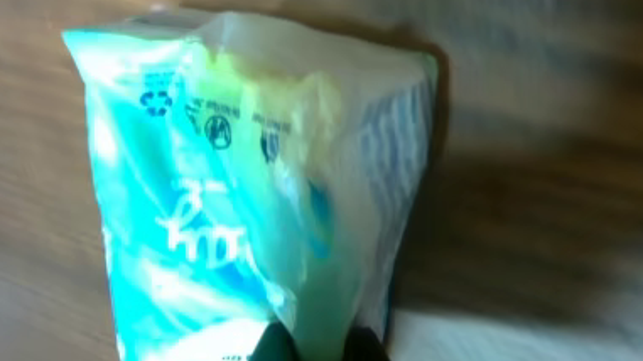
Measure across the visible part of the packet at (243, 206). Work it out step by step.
Actual size ≈ 5.7 cm
Edges: (104, 231), (420, 175)
Apparent size = sqrt((420 - 104)^2 + (231 - 175)^2) = 321 px
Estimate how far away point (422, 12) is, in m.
0.084
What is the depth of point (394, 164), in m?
0.084
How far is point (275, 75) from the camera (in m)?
0.075
